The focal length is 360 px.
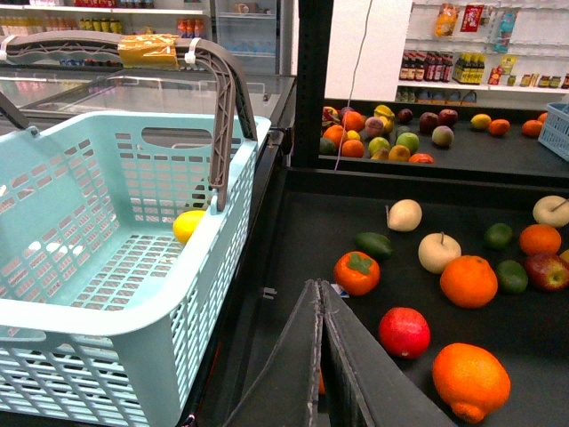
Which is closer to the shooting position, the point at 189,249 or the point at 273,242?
the point at 189,249

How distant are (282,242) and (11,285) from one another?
20.90 inches

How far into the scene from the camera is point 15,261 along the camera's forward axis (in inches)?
14.81

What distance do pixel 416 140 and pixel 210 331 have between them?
114.8 centimetres

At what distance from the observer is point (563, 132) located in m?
1.327

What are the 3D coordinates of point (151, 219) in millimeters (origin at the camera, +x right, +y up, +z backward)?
(-211, -3, -563)

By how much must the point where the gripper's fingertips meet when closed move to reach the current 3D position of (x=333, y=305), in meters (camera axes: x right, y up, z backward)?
(0.003, 0.000, 0.016)

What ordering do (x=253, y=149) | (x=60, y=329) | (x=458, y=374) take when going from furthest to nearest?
1. (x=458, y=374)
2. (x=253, y=149)
3. (x=60, y=329)

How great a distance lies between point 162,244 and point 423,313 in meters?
0.475

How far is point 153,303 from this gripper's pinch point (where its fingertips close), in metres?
0.120

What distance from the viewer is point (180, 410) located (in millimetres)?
304

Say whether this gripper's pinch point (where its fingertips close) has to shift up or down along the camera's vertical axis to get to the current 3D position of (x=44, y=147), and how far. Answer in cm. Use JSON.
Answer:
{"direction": "up", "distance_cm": 10.6}

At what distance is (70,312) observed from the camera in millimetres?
183

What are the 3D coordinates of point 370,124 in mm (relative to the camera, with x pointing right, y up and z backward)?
(347, 375, -1428)

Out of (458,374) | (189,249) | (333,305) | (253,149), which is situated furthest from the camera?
(458,374)

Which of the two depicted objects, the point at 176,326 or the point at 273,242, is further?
the point at 273,242

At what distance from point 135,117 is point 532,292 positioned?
2.611 feet

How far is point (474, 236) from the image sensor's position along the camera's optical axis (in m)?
0.875

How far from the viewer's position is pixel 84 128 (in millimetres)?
488

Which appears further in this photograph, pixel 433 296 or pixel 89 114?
pixel 433 296

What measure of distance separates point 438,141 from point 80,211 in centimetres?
130.3

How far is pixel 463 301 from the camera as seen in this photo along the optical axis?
644mm

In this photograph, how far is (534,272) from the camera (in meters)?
0.701

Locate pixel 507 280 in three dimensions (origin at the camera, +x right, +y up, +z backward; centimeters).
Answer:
(44.0, -12.5, -69.3)

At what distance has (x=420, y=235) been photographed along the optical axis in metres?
0.865

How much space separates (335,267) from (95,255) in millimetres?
414

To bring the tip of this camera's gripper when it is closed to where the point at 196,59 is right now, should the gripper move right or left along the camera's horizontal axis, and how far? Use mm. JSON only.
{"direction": "left", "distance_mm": 76}
